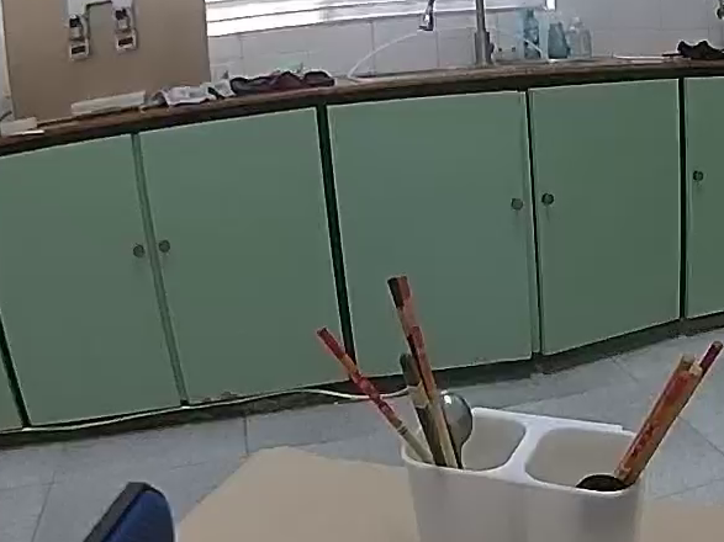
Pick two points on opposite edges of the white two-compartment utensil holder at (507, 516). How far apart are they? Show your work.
True size ≈ 14.2 cm
Edges: (413, 503), (637, 532)
Size in the image = sqrt((637 - 413)^2 + (532 - 503)^2) = 226 px
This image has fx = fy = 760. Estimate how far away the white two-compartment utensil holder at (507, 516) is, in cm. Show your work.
Distance from the camera = focal length * true size / size in the image = 760 * 14.2 / 226 = 47.8 cm
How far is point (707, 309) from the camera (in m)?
2.151
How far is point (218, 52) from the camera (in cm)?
208.6
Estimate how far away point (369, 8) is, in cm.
218.0
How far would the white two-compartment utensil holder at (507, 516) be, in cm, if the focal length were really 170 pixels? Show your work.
Distance from the camera = focal length * true size / size in the image = 170 * 14.2 / 226 = 10.7 cm
